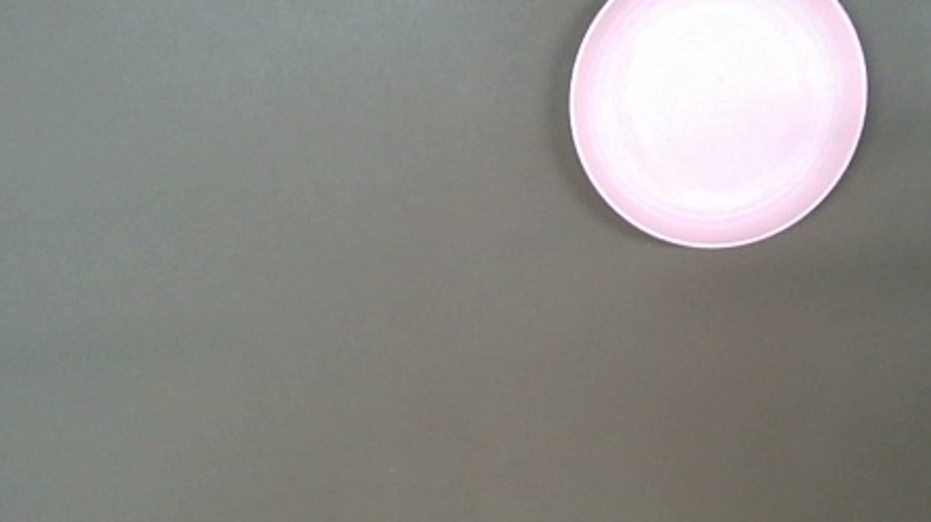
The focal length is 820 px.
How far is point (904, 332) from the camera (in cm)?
61.1
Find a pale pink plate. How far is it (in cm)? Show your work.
Location: (720, 70)
Opposite edges: (571, 96), (864, 96)
Size in pixels = 864 − 571 = 293 px
Real size ≈ 19.8 cm
Depth = focal length × real size / size in pixels = 820 × 19.8 / 293 = 55.4 cm
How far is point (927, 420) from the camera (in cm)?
63.2
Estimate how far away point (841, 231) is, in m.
0.590
